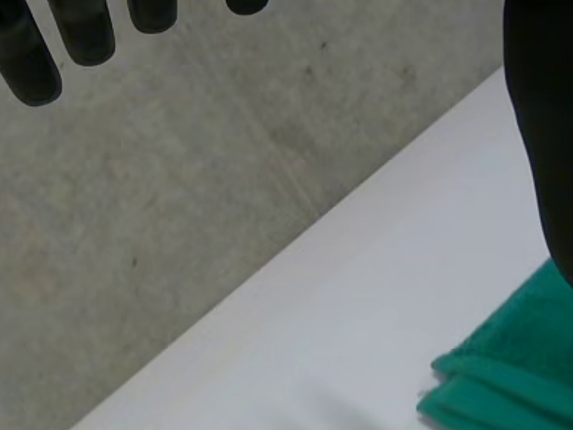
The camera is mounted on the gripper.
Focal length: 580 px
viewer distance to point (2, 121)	23.6 in
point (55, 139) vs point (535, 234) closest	point (535, 234)
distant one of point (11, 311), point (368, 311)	point (11, 311)
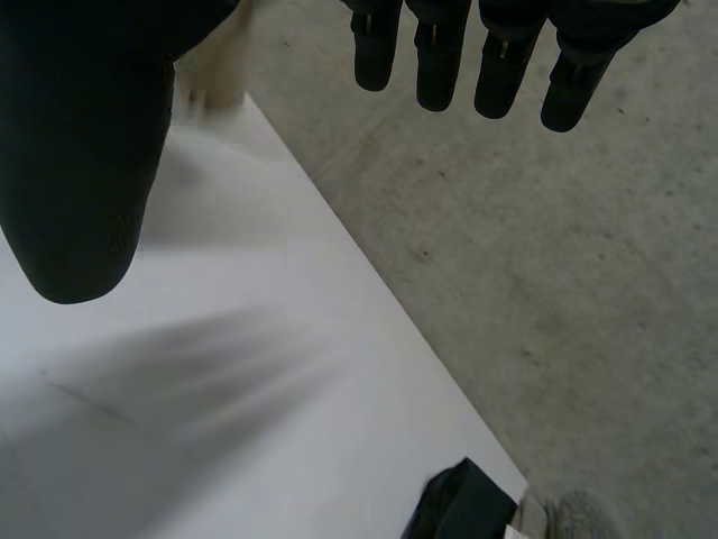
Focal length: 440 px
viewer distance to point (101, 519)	7.2 in
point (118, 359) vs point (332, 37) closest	point (118, 359)
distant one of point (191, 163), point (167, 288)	point (191, 163)
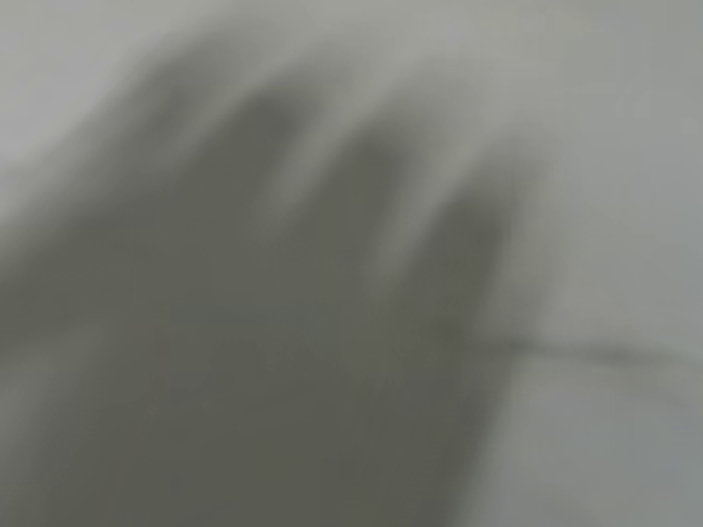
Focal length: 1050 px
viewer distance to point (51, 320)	6.8 in
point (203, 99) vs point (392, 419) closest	point (392, 419)
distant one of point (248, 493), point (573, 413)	point (573, 413)
